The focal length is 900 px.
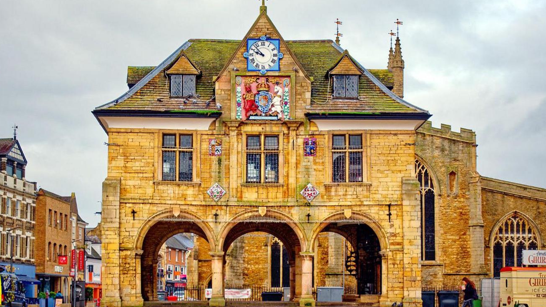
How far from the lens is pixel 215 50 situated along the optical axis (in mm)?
40430

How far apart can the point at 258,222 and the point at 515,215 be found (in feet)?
74.8

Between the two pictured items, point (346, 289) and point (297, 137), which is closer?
point (297, 137)

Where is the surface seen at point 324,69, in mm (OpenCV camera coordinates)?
(2206, -3596, 38762)

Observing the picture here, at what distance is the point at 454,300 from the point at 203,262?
603 inches

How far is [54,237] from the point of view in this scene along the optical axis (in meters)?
72.3

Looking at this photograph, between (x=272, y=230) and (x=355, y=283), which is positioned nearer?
(x=272, y=230)

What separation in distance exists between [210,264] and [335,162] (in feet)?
60.3

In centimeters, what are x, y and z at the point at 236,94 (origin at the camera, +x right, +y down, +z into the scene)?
(-149, -242, 3667)

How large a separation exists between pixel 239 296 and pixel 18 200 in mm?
22169

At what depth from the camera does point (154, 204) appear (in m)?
35.8

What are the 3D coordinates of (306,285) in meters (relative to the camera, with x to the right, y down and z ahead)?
(1.32, 5.22, 35.69)

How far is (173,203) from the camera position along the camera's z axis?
3596cm

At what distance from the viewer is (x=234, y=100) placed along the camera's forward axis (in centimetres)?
3663

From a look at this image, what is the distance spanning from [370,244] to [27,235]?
34.9 metres

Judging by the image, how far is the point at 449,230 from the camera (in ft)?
175

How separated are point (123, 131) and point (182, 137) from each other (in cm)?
238

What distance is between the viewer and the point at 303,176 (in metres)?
36.4

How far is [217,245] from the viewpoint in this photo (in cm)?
3590

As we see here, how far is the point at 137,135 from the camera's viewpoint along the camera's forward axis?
36.2m
